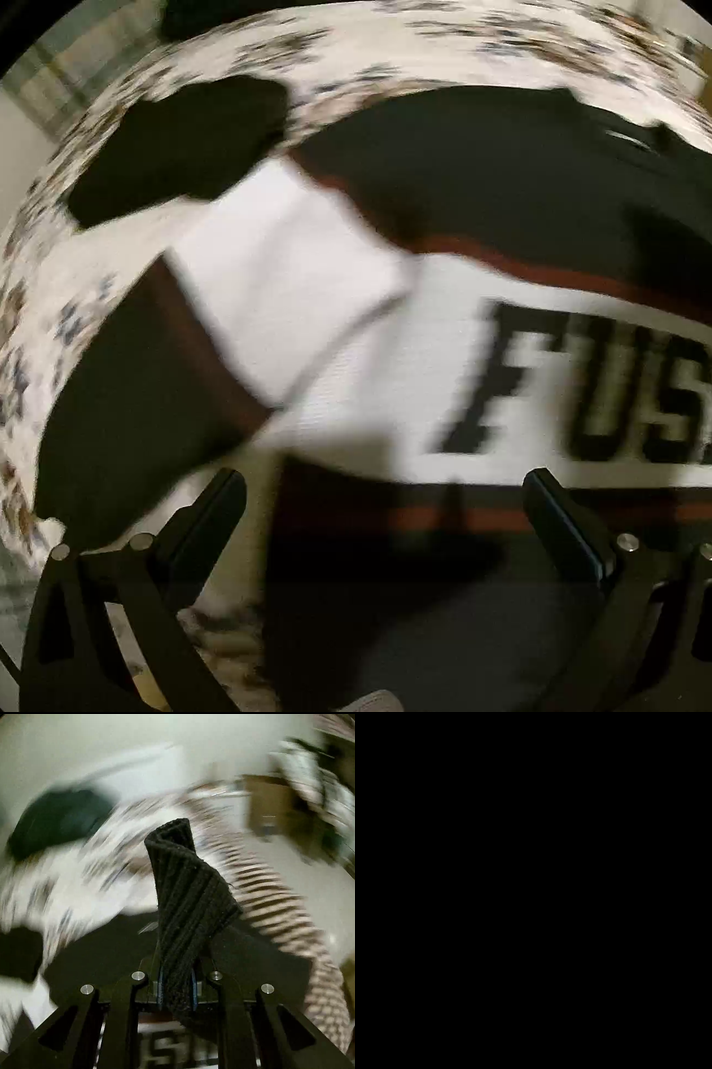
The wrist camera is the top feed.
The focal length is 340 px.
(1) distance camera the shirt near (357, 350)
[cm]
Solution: roughly 19.1cm
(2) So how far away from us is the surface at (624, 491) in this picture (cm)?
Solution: roughly 13.2cm
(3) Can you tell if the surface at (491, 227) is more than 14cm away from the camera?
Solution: yes
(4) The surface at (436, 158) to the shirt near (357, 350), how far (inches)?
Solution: roughly 6.2in
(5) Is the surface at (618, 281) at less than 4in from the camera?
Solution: no
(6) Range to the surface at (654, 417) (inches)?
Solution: roughly 5.5in
